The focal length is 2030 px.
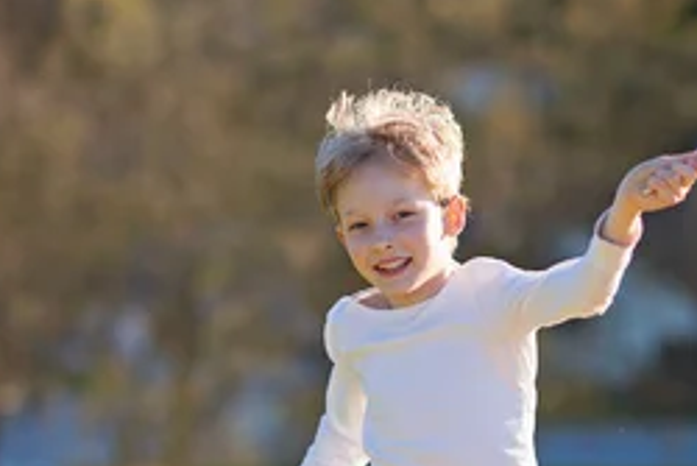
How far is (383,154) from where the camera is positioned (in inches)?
175

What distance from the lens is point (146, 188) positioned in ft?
64.5

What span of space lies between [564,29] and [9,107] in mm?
6066

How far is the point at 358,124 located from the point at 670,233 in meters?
27.9

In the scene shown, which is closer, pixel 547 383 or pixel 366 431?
pixel 366 431

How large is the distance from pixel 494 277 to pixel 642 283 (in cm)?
3202

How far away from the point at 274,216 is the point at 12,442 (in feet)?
55.9

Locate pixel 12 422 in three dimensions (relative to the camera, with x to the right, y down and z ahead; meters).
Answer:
(-5.67, 3.20, 34.29)

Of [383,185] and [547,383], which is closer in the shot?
[383,185]

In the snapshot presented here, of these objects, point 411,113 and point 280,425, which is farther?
point 280,425

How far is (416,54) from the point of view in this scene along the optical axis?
1898 cm

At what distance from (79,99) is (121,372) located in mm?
3633

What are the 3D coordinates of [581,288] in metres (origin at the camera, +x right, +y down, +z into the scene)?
(0.48, 0.11, 4.17)

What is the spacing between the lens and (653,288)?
37122 mm

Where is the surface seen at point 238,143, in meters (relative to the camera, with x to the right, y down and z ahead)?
(-1.07, -0.87, 19.80)

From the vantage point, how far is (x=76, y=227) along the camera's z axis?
2001 centimetres

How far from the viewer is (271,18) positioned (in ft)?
64.8

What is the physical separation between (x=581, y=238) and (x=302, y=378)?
3.61 meters

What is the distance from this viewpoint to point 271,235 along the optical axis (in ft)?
64.7

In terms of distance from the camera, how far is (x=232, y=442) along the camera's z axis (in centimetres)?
1933

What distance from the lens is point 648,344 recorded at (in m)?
35.5
